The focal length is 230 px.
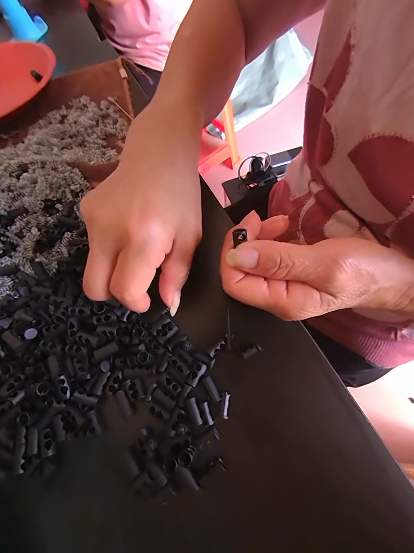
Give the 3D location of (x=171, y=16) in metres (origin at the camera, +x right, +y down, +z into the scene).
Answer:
(-0.099, -0.712, 0.635)

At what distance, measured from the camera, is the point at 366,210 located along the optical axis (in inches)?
9.40

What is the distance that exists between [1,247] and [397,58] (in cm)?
38.0

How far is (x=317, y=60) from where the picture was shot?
0.23 meters

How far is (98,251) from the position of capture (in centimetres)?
14.5

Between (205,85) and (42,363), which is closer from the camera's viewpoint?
(42,363)

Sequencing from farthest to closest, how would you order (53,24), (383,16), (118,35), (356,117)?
(118,35)
(53,24)
(356,117)
(383,16)

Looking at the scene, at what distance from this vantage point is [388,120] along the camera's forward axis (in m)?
0.19

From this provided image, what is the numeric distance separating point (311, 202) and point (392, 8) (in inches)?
6.93

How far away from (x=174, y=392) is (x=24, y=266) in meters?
0.19

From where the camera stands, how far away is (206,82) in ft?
0.68

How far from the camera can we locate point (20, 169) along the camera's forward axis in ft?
0.85

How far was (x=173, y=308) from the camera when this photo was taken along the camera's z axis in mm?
183

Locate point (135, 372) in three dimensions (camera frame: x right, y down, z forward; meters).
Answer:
(-0.056, 0.075, 0.181)

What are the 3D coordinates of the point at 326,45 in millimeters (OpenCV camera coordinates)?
(113, -218, 219)

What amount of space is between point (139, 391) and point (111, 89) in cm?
39.9

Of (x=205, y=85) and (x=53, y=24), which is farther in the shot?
(x=53, y=24)

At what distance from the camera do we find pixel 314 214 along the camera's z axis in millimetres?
309

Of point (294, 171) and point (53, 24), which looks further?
point (53, 24)

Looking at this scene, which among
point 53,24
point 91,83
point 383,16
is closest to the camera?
point 383,16

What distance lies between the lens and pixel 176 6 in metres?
0.63

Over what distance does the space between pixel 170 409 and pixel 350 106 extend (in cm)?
29.6

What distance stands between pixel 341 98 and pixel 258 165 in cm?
55.6
